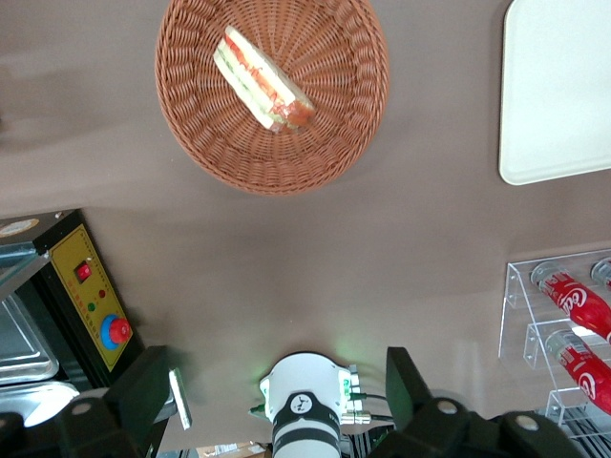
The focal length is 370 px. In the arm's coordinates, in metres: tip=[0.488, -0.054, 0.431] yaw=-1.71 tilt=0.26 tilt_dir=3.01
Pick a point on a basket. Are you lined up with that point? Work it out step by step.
Basket: at (327, 45)
Where the gripper would land: (297, 152)
Gap right in the picture ≈ 0.043 m
Gap up in the picture ≈ 0.140 m
Picture right, in the arm's axes = (cos(yaw), sin(yaw)) = (cos(-1.71), sin(-1.71)) = (-0.139, -0.990)
Picture up, in the arm's axes = (-sin(yaw), cos(yaw)) = (0.990, -0.139)
Move = gap right × picture right + gap up × picture up = 0.043 × (-0.139, -0.990) + 0.140 × (0.990, -0.139) = (0.133, -0.062) m
Goal = tip + move = (0.488, -0.054) + (0.133, -0.062) = (0.621, -0.116) m
Distance to move = √(0.133² + (-0.062)²) = 0.147 m
Lined up (within 0.02 m)? 0.147 ≥ 0.02, so no
